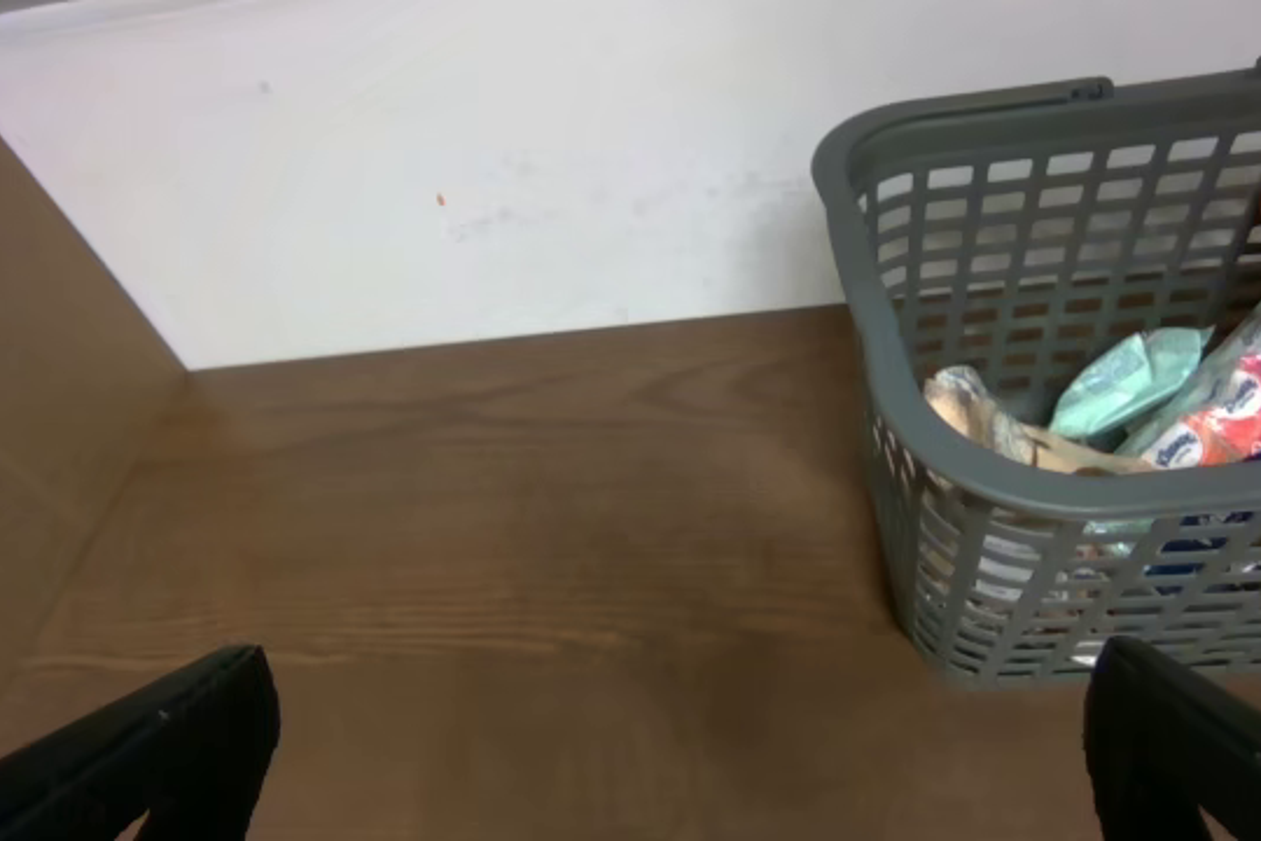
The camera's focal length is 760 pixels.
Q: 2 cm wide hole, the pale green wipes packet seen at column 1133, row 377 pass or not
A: No
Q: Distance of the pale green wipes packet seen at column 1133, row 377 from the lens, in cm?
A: 51.4
